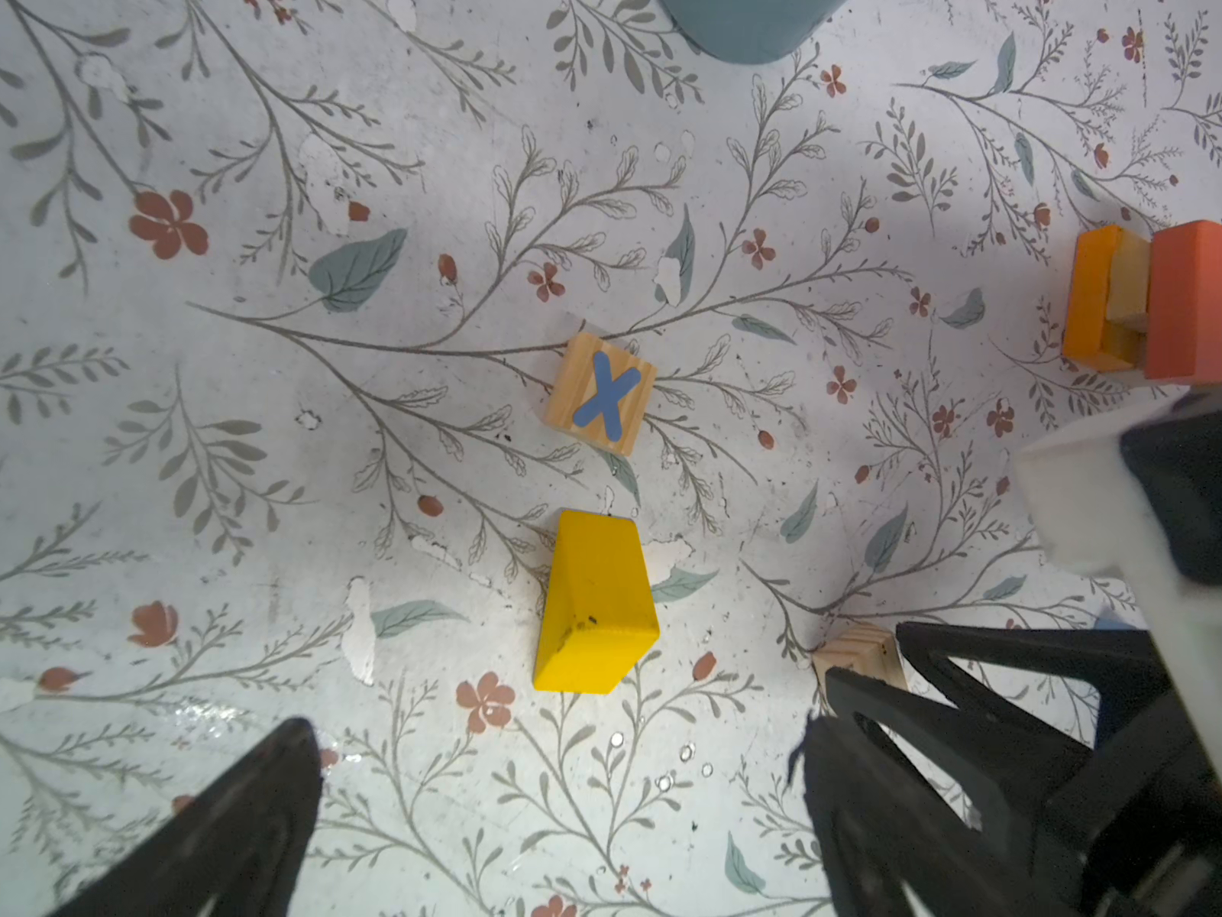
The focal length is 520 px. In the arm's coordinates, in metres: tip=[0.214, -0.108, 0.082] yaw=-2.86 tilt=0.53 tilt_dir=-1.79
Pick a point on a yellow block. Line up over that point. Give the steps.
Yellow block: at (597, 632)
Spot straight below the gripper: (494, 615)
Error right in the picture ≈ 0.027 m
Error up in the picture ≈ 0.002 m
Picture right, in the arm's axes = (cos(yaw), sin(yaw)) = (cos(-2.86), sin(-2.86)) = (-0.961, -0.278)
Picture up, in the arm's axes = (-sin(yaw), cos(yaw)) = (0.278, -0.961)
Move = error right × picture right + error up × picture up = 0.027 × (-0.961, -0.278) + 0.002 × (0.278, -0.961) = (-0.025, -0.009) m
Goal = tip + move = (0.214, -0.108) + (-0.025, -0.009) = (0.189, -0.117) m
Distance to move = √((-0.025)² + (-0.009)²) = 0.027 m
Lined up before moving (within 0.02 m)? 0.027 ≥ 0.02, so no
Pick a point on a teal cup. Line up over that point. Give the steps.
Teal cup: at (740, 30)
Spot straight below the gripper: (494, 615)
Error right in the picture ≈ 0.081 m
Error up in the picture ≈ 0.187 m
Picture right, in the arm's axes = (cos(yaw), sin(yaw)) = (cos(-2.86), sin(-2.86)) = (-0.961, -0.278)
Picture up, in the arm's axes = (-sin(yaw), cos(yaw)) = (0.278, -0.961)
Move = error right × picture right + error up × picture up = 0.081 × (-0.961, -0.278) + 0.187 × (0.278, -0.961) = (-0.026, -0.202) m
Goal = tip + move = (0.214, -0.108) + (-0.026, -0.202) = (0.188, -0.310) m
Distance to move = √((-0.026)² + (-0.202)²) = 0.204 m
Lined up before moving (within 0.02 m)? 0.204 ≥ 0.02, so no
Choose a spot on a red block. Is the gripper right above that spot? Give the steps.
Red block: at (1178, 335)
Spot straight below the gripper: (494, 615)
Error right in the picture ≈ 0.280 m
Error up in the picture ≈ 0.097 m
Picture right, in the arm's axes = (cos(yaw), sin(yaw)) = (cos(-2.86), sin(-2.86)) = (-0.961, -0.278)
Picture up, in the arm's axes = (-sin(yaw), cos(yaw)) = (0.278, -0.961)
Move = error right × picture right + error up × picture up = 0.280 × (-0.961, -0.278) + 0.097 × (0.278, -0.961) = (-0.242, -0.171) m
Goal = tip + move = (0.214, -0.108) + (-0.242, -0.171) = (-0.028, -0.279) m
Distance to move = √((-0.242)² + (-0.171)²) = 0.296 m
Lined up (within 0.02 m)? 0.296 ≥ 0.02, so no
